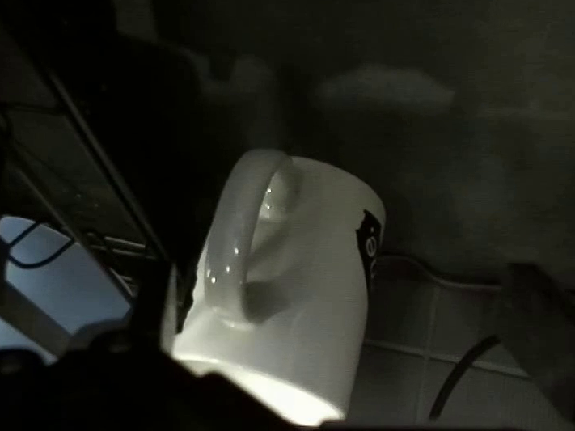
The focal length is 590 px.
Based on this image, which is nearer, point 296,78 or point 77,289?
point 296,78

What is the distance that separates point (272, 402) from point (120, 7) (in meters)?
0.169

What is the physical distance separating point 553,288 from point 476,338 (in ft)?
0.645

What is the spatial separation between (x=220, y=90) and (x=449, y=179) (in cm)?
10.9

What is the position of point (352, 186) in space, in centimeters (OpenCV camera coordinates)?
(2.9, -1.3, 27.7)

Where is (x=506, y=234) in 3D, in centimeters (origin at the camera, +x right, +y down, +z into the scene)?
(10.4, 0.9, 29.5)

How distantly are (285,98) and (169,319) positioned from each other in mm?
143

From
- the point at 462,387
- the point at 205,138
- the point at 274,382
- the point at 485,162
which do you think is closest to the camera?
the point at 274,382

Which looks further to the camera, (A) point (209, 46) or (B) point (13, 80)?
(A) point (209, 46)

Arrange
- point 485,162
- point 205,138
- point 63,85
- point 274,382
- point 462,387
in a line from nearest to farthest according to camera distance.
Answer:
1. point 63,85
2. point 274,382
3. point 485,162
4. point 205,138
5. point 462,387

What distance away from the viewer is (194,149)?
0.302 meters

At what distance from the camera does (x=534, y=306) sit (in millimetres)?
150

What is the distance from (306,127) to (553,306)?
147 millimetres

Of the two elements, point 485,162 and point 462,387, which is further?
point 462,387

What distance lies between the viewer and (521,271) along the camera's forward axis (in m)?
0.158

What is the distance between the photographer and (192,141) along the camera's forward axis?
29.8 cm

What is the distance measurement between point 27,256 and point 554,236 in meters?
0.256

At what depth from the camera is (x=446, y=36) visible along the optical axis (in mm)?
210

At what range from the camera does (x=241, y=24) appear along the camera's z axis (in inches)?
8.87

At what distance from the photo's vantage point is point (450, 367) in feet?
1.083

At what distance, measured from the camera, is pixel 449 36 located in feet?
0.688

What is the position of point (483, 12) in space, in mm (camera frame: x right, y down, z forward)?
(63, -66, 199)

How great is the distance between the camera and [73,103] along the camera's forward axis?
20.8 centimetres
